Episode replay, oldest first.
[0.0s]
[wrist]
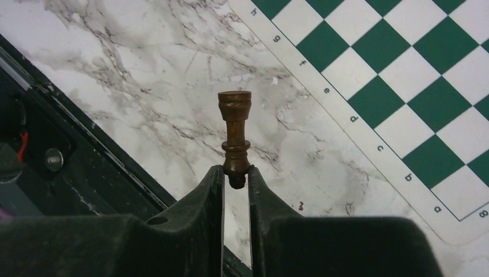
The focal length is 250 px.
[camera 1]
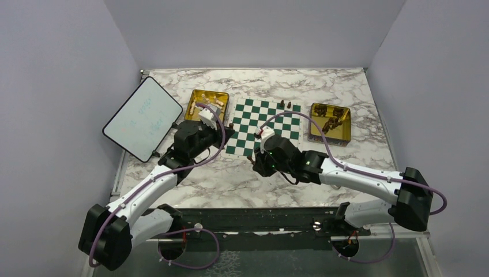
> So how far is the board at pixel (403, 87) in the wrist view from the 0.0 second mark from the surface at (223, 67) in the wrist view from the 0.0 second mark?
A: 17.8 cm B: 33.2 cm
A
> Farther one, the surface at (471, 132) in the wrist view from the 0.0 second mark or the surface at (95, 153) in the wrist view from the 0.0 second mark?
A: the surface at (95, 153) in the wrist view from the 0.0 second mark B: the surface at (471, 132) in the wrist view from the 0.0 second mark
A
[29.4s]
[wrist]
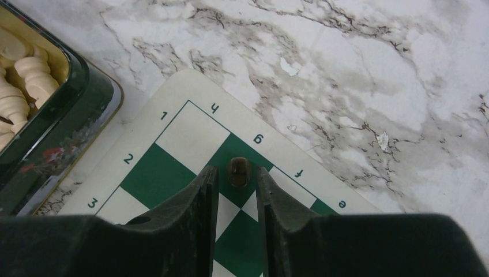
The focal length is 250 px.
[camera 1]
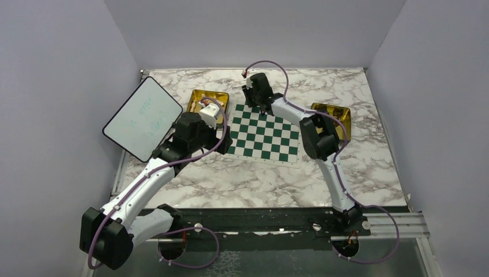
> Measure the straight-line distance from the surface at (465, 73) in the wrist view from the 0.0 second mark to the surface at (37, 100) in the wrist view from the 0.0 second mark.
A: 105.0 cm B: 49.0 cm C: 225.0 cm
B
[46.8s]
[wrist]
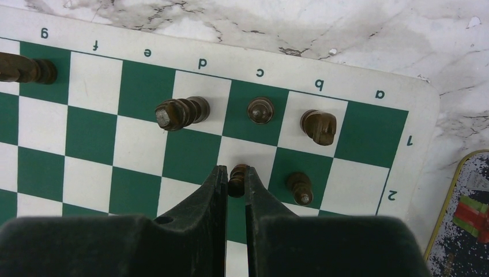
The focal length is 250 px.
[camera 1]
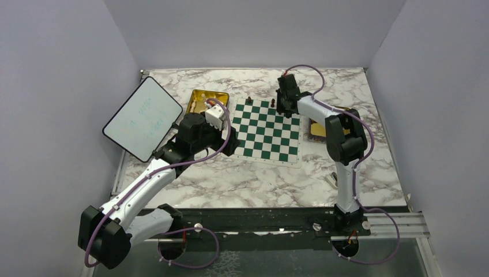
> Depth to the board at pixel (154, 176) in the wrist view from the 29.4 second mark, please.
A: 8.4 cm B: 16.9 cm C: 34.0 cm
B
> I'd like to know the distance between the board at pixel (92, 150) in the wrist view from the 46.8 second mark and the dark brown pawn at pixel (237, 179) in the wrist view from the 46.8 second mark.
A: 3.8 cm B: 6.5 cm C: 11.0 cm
C
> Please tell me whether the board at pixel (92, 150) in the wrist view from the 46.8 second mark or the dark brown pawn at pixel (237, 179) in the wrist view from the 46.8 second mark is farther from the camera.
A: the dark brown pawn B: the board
B
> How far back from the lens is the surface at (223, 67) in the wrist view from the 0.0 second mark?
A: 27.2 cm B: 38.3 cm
A
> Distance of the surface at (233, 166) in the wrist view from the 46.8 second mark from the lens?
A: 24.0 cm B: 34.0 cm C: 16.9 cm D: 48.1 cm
C
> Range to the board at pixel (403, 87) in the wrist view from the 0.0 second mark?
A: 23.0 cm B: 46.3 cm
A
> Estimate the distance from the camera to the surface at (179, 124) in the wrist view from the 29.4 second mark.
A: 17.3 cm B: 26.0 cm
A
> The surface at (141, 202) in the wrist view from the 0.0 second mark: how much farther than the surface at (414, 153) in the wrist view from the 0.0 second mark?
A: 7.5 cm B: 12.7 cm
A
